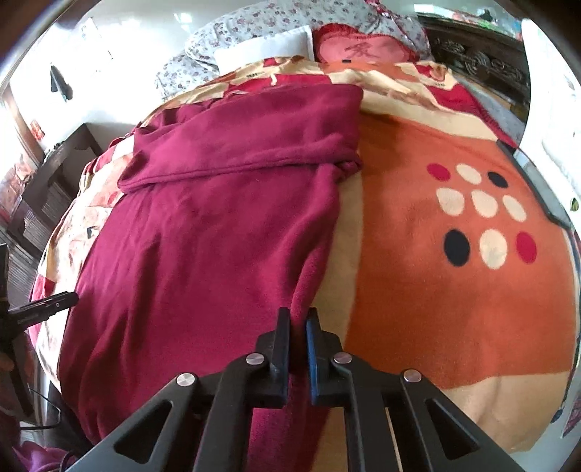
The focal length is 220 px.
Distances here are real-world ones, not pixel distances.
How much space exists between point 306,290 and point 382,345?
0.060 meters

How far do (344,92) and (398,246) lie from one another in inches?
7.89

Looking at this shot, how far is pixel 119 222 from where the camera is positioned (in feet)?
0.802

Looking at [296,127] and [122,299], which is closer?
[122,299]

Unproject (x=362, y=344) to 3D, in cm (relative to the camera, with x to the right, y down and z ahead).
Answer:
(4.3, 5.4, 12.5)

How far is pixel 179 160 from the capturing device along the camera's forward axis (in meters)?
0.241

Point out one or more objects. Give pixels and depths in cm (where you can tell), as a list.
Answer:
- garment (218, 236): 17.6 cm
- dark side table (47, 185)

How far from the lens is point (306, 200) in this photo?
17.8 centimetres

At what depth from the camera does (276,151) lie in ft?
0.661

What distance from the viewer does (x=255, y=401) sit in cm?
6.2

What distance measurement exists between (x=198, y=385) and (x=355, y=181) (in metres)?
0.200

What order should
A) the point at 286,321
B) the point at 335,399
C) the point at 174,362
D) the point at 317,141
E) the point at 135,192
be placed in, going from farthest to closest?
the point at 135,192 > the point at 317,141 > the point at 174,362 > the point at 286,321 > the point at 335,399

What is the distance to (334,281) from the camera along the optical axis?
0.490ft

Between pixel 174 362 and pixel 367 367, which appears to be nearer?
pixel 367 367

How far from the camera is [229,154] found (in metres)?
0.219

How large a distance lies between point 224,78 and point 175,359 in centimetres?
65.7

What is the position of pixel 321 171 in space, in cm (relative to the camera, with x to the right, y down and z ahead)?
(2.6, -7.5, 18.7)

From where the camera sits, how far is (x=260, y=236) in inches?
6.59
